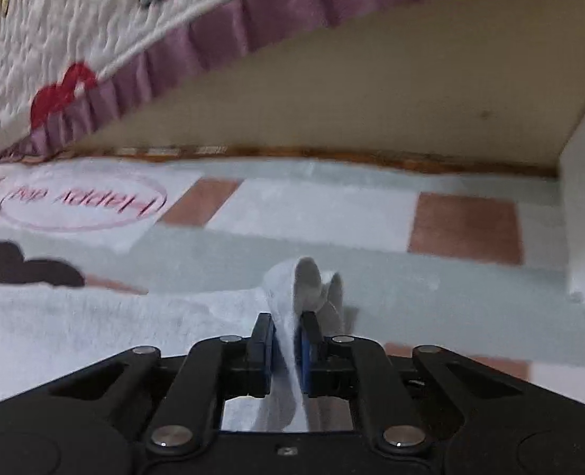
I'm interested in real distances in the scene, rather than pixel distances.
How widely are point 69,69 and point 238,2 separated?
22.0 centimetres

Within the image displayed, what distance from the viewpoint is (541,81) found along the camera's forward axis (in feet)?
0.766

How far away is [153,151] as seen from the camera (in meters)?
0.337

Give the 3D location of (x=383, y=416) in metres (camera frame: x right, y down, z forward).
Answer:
(0.016, 0.031, 0.061)

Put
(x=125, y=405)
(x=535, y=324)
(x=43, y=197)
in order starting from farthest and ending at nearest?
(x=43, y=197), (x=535, y=324), (x=125, y=405)

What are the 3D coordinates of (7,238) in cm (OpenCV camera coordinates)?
(-21.5, 0.2, 23.8)

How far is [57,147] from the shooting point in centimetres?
39.3

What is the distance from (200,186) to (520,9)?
0.265 meters

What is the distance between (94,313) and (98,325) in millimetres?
15

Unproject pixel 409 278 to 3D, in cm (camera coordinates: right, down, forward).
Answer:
(6.3, 2.2, 20.4)

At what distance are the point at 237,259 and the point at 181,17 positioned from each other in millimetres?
214

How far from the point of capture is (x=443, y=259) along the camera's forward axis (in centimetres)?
21.4

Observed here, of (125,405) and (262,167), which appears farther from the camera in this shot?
(262,167)

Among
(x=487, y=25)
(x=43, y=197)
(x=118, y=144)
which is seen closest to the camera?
(x=487, y=25)

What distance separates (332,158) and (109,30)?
0.247 meters

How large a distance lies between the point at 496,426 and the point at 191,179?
0.889ft

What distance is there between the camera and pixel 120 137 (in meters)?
0.375

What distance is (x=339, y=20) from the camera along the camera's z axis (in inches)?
9.75

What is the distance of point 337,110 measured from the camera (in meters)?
0.312

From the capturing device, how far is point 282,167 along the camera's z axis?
29.8 centimetres

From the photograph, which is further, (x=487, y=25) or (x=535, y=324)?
(x=487, y=25)

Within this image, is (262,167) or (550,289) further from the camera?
(262,167)

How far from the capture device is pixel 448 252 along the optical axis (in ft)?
0.715
